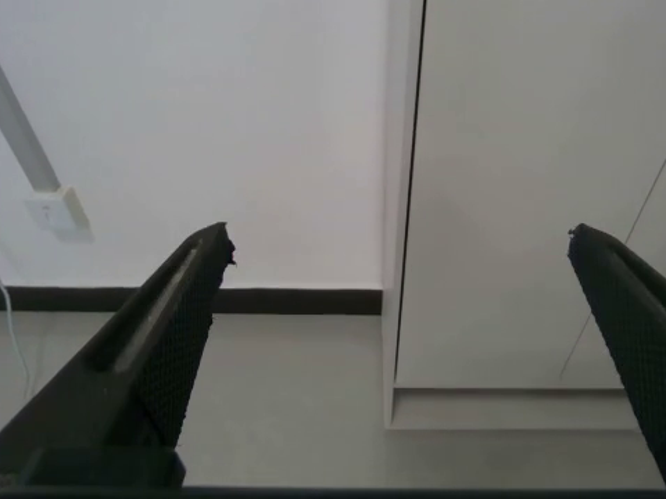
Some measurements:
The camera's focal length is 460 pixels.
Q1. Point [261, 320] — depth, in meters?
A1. 0.909 meters, roughly.

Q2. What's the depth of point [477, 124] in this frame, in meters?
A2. Depth: 0.388 meters.

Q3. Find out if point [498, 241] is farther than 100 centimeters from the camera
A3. no

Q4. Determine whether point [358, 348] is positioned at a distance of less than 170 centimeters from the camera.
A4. yes

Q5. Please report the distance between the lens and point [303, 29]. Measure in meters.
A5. About 0.601 meters from the camera.

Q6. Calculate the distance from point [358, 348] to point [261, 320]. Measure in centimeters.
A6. 20.2 centimeters or so.

